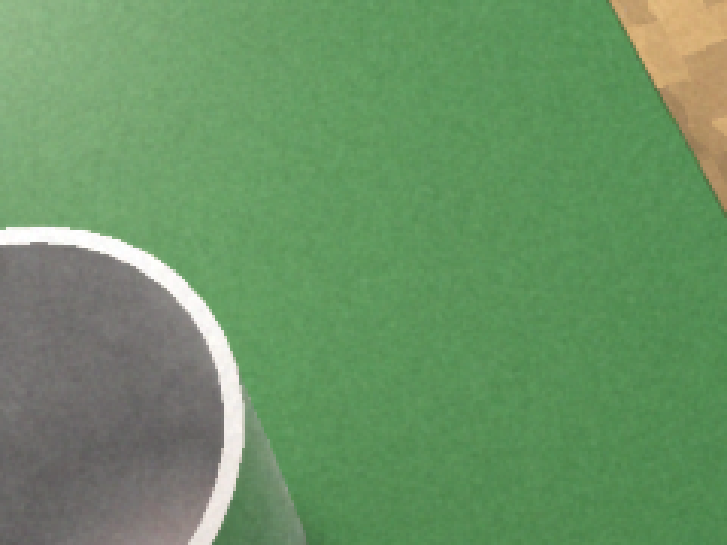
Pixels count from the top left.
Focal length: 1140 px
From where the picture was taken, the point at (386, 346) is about 28.9 centimeters away.
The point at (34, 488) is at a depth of 27.0 centimeters.
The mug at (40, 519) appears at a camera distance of 26.9 centimeters.
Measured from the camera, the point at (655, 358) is 28.3 centimeters away.
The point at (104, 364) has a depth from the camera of 23.8 centimeters.
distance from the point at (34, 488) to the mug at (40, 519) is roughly 0.7 centimeters
